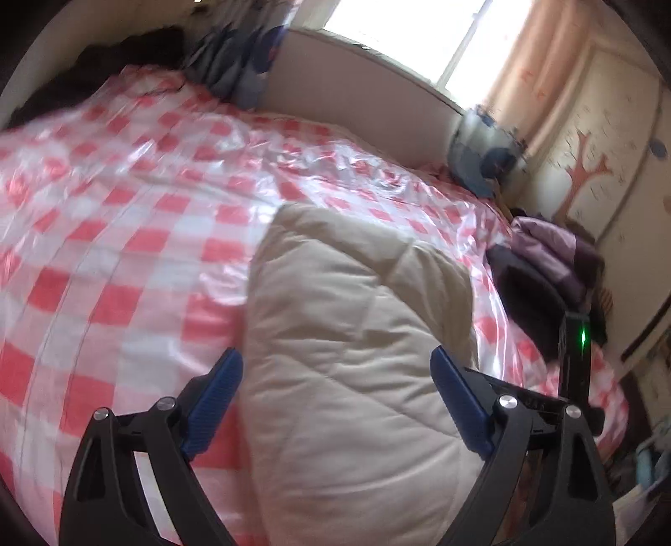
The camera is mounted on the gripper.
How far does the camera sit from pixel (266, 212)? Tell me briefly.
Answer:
I'd estimate 43.4 centimetres.
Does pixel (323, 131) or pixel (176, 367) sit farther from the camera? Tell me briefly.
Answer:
Farther: pixel (323, 131)
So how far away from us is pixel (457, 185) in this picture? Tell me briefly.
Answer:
109.4 centimetres from the camera.
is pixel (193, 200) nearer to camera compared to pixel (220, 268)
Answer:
No.
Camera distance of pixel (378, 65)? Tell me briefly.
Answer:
I'd estimate 76.9 centimetres.
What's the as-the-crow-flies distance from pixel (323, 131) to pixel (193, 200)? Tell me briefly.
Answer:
It comes to 60.4 centimetres.
